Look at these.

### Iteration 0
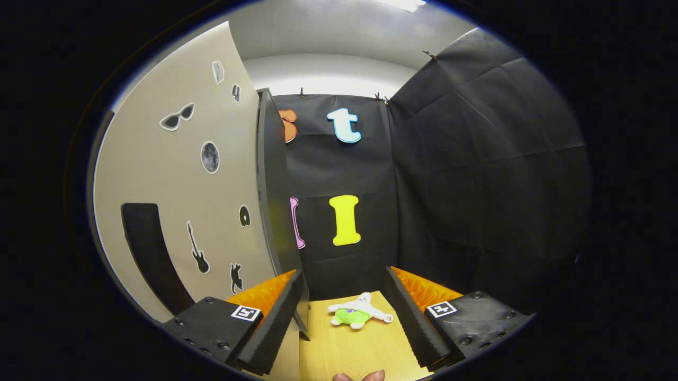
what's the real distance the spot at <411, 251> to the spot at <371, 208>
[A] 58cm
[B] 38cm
B
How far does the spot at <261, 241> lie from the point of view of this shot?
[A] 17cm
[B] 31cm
B

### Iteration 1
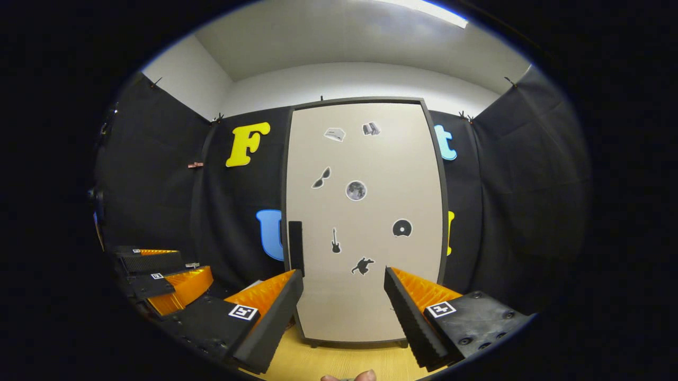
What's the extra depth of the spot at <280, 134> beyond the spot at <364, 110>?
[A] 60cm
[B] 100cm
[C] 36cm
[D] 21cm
A
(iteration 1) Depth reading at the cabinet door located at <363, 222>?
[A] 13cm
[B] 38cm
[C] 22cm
B
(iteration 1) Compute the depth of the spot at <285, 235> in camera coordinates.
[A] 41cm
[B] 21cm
A
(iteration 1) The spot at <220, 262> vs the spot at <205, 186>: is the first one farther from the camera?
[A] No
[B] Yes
A
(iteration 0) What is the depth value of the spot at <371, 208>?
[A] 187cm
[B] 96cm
B
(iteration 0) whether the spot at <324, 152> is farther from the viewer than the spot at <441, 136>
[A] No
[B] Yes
B
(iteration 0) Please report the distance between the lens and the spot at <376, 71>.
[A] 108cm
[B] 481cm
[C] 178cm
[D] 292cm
A
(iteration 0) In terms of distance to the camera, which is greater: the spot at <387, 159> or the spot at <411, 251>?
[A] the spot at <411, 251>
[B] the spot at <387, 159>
B
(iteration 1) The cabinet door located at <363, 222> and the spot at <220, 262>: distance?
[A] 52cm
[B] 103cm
B
